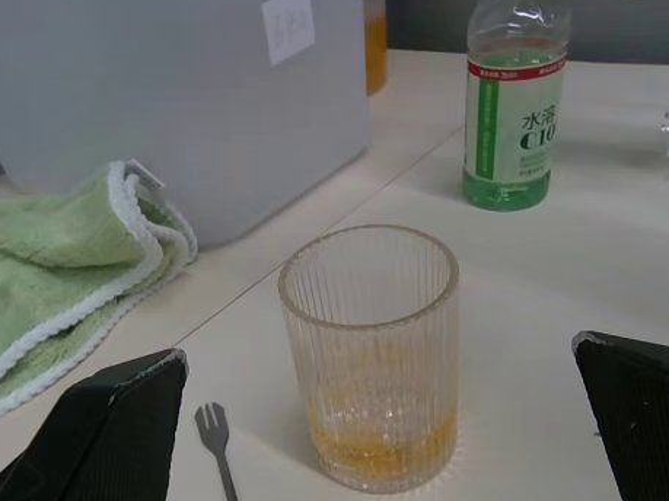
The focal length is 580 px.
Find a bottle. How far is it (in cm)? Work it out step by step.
Position in the image: (521, 26)
Endpoints: (468, 85), (559, 97)
Size in the image = sqrt((559 - 468)^2 + (97 - 85)^2) = 92 px
Real size: about 5.9 cm
Depth = focal length * real size / size in the image = 580 * 5.9 / 92 = 37.2 cm
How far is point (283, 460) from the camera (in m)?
0.27
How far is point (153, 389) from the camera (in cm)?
8.4
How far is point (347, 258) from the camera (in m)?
0.24
